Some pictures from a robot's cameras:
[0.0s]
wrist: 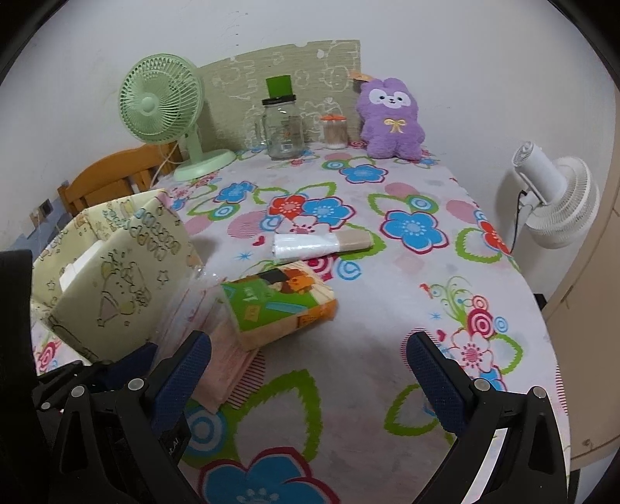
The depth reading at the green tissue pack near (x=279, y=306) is 0.157 metres.
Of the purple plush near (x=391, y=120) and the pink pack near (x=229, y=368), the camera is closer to the pink pack.
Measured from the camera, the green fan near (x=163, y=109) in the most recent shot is 0.330 metres away.
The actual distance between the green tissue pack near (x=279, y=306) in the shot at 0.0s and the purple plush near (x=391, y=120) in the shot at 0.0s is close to 0.434 metres.
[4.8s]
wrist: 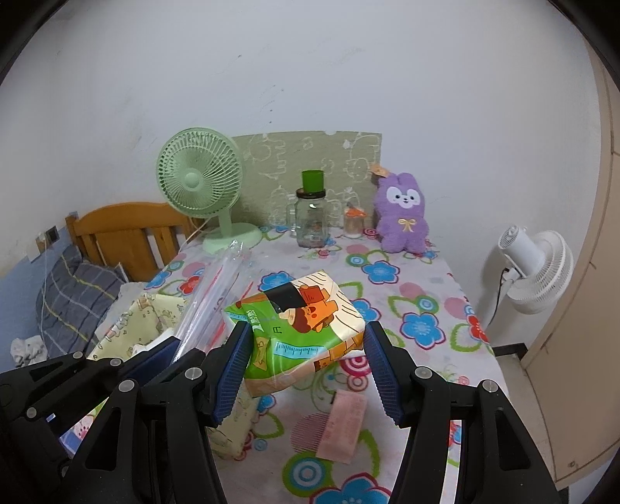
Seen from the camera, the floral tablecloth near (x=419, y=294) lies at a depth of 0.424 metres.
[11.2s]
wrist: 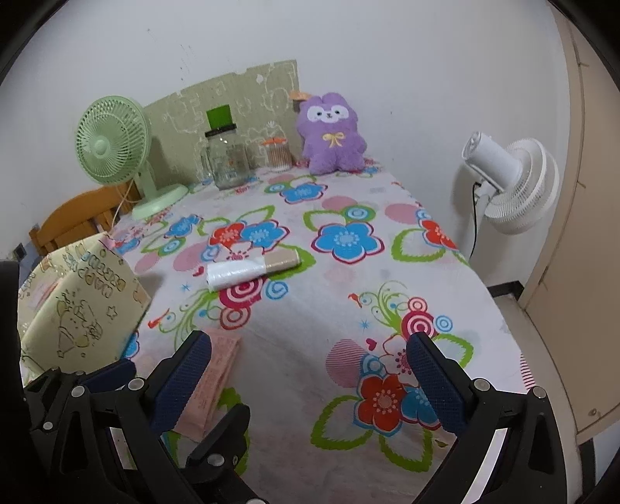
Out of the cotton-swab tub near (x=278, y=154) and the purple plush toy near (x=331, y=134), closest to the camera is the purple plush toy.
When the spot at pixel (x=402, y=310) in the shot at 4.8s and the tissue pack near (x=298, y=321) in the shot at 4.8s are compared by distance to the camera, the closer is the tissue pack near (x=298, y=321) in the shot at 4.8s.
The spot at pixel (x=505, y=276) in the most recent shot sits 0.870 metres from the camera.
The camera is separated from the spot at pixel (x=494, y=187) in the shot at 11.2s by 0.448 metres.
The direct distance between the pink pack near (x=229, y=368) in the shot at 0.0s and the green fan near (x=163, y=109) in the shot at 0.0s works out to 0.480 metres.
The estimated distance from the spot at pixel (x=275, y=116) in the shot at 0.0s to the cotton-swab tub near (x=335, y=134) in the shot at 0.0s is 0.144 metres.
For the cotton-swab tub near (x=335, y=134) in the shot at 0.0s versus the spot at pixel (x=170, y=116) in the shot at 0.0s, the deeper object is the cotton-swab tub near (x=335, y=134) in the shot at 0.0s.
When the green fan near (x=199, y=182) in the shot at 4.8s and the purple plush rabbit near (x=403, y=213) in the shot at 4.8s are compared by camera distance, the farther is the purple plush rabbit.
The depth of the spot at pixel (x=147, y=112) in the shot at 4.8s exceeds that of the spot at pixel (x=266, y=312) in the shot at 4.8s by 0.417 metres.
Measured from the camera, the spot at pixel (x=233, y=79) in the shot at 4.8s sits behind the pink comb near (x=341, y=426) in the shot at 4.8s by 0.273 metres.
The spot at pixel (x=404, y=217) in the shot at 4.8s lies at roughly 0.535 metres from the camera.
